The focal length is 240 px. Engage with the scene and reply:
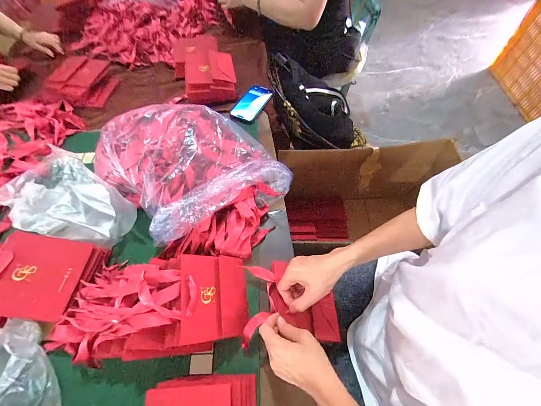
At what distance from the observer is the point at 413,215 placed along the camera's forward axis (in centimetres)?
41.7

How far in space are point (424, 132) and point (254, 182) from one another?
4.022ft

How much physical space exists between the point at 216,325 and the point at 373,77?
163.4 cm

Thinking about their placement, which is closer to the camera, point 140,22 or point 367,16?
point 140,22

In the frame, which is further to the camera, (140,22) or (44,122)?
(140,22)

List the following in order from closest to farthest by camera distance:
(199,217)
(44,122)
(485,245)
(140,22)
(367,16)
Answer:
1. (485,245)
2. (199,217)
3. (44,122)
4. (140,22)
5. (367,16)

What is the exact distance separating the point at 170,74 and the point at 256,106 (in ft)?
1.04

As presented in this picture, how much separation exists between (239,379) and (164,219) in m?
0.30

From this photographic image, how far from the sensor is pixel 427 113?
1.31m

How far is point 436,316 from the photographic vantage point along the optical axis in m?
0.28

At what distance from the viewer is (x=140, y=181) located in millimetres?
461

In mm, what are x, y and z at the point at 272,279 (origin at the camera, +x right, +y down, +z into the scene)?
(3, 146, 460)

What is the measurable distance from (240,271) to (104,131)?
0.42 metres

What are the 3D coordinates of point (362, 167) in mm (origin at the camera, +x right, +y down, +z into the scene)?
(317, -124, 828)

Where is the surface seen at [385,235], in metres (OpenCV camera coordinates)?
(0.196, 0.056, 0.409)

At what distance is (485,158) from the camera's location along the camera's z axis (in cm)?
31.6

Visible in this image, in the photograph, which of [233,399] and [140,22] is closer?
[233,399]

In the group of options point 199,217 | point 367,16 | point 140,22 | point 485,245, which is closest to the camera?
point 485,245

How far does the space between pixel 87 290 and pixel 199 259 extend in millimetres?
201

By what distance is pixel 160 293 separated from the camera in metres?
0.37

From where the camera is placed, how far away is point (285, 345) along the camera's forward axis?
345 mm

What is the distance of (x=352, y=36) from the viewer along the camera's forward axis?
3.266 ft

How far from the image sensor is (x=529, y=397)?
18.7 cm
